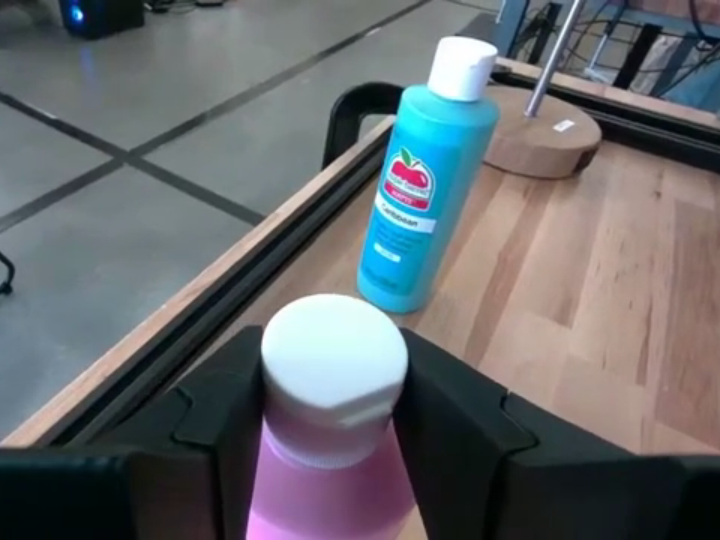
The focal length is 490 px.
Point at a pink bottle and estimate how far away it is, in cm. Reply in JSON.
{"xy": [333, 489], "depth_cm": 9.4}
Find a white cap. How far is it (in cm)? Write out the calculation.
Pixel: (462, 62)
Opposite edges: (453, 99), (470, 38)
Apparent size = √((470 − 453)² + (99 − 38)²) = 63 px
Real size ≈ 2.8 cm
Distance from the camera = focal length × real size / apparent size = 490 × 2.8 / 63 = 21.8 cm
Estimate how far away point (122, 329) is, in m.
1.353
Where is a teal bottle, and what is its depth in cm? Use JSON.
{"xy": [446, 120], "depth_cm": 23.0}
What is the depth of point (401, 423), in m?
0.097
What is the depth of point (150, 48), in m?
2.964
